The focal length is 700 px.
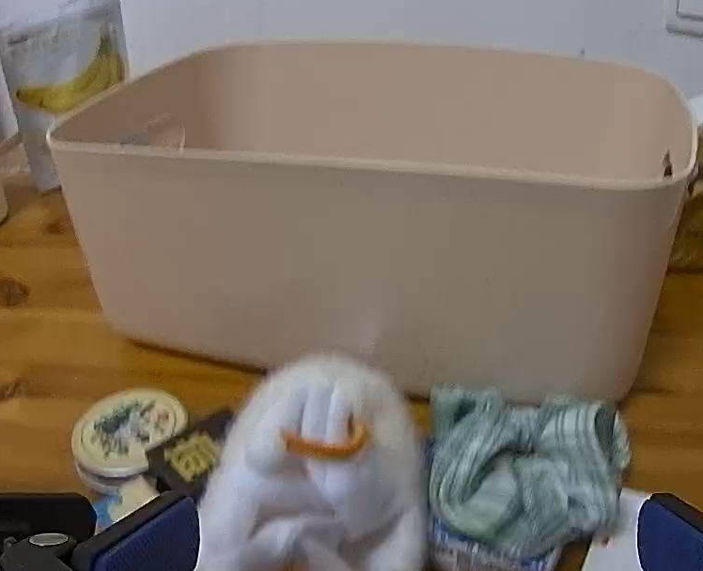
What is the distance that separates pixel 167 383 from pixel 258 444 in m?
0.15

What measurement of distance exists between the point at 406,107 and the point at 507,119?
0.07 m

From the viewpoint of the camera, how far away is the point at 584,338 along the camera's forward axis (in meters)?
0.26

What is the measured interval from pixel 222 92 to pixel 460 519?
0.34 metres

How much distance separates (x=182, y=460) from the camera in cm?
24.8

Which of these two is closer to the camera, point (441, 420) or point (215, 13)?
point (441, 420)

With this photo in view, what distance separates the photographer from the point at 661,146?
34.9cm

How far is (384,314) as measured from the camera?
0.920 ft

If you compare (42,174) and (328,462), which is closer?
(328,462)

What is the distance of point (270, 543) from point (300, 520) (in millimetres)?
12

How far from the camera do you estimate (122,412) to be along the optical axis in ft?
0.95

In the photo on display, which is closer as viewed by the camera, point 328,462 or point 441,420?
point 328,462

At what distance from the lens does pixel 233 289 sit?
303 mm

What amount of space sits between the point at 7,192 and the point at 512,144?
44.1cm

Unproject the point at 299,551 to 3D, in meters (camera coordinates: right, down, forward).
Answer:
(-0.015, 0.072, 0.182)

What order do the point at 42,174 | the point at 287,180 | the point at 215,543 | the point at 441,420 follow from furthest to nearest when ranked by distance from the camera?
the point at 42,174
the point at 287,180
the point at 441,420
the point at 215,543

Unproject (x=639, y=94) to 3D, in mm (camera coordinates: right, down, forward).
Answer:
(162, -113, 369)

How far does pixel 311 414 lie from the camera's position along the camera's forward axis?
0.20 metres

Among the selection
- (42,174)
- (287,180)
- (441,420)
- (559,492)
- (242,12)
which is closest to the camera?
(559,492)

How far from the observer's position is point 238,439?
20.5 cm

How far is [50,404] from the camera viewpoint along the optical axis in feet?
1.08

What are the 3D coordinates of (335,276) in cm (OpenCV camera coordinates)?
(-0.6, -0.4, 27.8)

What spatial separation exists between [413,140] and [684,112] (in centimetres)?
18.8
